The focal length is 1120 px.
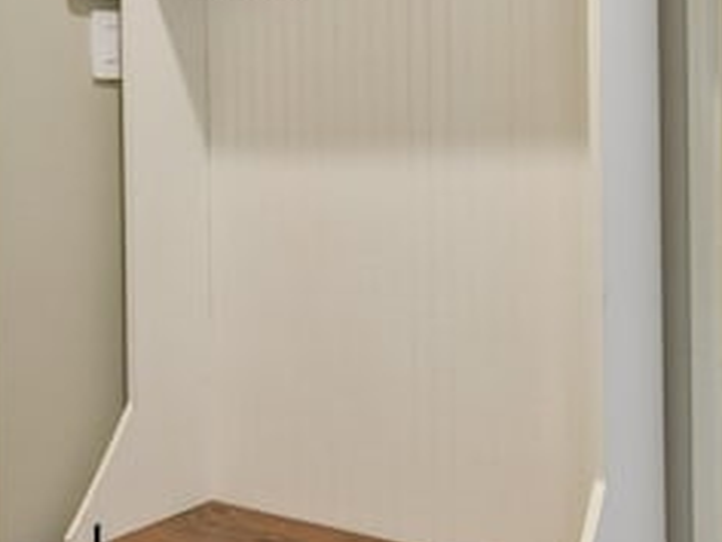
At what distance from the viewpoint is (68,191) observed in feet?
6.42

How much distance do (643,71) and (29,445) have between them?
3.87 feet

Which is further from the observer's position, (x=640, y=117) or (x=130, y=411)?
(x=130, y=411)

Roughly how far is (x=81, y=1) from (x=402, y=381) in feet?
2.83

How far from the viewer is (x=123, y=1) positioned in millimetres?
1974

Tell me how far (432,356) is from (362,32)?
0.56 m

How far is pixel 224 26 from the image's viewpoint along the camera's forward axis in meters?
2.07

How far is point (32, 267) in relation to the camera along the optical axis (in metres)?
1.92

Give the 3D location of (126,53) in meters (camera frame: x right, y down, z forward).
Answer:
(-0.41, -0.39, 1.97)

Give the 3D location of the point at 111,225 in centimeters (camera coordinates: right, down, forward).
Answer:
(-45, -9, 203)

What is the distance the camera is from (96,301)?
6.65 ft

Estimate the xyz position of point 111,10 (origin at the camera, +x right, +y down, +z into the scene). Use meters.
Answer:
(-0.45, -0.47, 1.99)

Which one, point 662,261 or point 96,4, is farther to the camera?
point 96,4

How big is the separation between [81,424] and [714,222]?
1.14 meters

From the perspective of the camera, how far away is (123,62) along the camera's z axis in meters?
1.98

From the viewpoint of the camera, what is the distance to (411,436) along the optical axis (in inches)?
75.5

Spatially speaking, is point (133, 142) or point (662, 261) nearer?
point (662, 261)

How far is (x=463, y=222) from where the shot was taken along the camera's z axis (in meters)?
1.82

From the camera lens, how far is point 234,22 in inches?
80.8

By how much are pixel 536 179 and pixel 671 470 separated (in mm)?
478

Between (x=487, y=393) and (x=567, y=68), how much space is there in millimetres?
534
